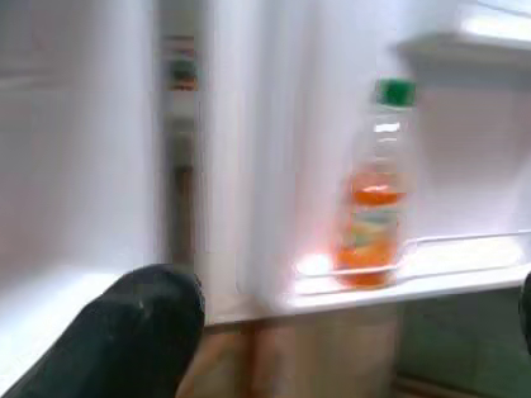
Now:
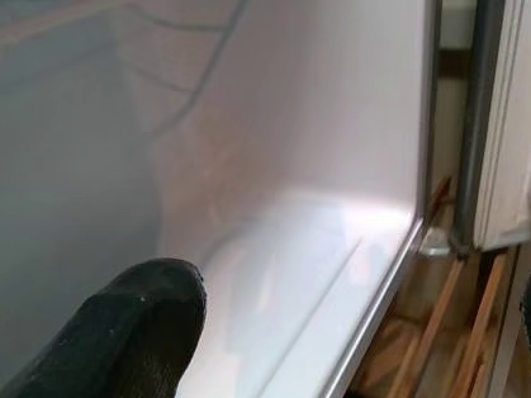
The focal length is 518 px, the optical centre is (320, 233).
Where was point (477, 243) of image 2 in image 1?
hidden
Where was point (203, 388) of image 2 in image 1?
out of view
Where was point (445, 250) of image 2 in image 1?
hidden
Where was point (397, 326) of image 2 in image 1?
hidden
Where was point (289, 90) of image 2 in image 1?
[2, 181]
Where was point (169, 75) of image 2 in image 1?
out of view
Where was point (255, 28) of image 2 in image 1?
out of view
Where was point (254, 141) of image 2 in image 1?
out of view
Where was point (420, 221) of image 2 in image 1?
hidden
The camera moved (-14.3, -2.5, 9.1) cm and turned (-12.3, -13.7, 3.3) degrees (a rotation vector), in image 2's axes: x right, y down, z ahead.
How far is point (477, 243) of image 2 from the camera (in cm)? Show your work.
In image 1: hidden, so can't triangulate
Estimated depth: about 39.3 cm
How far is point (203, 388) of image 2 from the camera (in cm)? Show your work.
In image 1: out of view, so can't triangulate
Estimated depth: about 29.1 cm
